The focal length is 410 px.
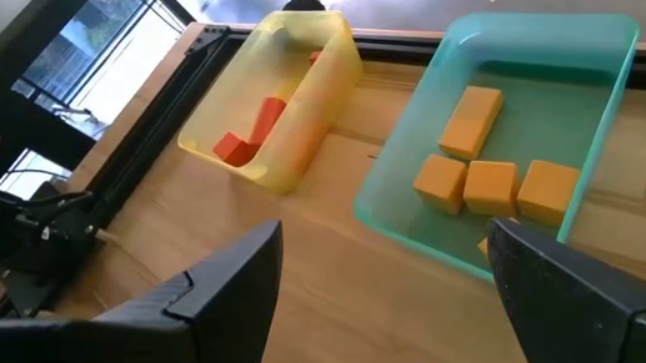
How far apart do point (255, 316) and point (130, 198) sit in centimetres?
51.9

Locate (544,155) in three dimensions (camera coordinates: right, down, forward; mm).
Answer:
(164, -19, 288)

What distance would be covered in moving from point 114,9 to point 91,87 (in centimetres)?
59.9

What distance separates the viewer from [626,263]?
23.2 centimetres

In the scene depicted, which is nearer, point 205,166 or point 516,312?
point 516,312

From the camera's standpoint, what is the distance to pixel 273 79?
1.618 ft

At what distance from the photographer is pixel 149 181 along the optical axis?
546mm

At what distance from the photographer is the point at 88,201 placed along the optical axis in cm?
54.8

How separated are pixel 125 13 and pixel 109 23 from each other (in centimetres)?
14.1

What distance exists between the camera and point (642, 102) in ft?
0.88

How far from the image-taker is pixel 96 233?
0.52 m

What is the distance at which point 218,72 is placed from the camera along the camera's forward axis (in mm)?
592

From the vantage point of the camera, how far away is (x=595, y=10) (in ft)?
4.34

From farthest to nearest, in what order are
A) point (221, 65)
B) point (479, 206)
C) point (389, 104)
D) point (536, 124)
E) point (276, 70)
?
point (221, 65), point (276, 70), point (389, 104), point (536, 124), point (479, 206)

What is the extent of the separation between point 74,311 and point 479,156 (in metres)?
0.47

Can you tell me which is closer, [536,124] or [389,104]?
[536,124]

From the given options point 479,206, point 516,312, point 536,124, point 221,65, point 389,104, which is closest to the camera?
point 516,312

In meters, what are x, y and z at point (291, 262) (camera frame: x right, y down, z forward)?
(-0.027, 0.071, 0.364)

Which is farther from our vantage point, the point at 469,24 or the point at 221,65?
the point at 221,65

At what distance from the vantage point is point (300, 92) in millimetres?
367

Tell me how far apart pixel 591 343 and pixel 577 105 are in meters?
0.28

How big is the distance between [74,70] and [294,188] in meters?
3.21

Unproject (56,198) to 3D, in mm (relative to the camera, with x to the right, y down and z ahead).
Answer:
(-330, 21, 527)
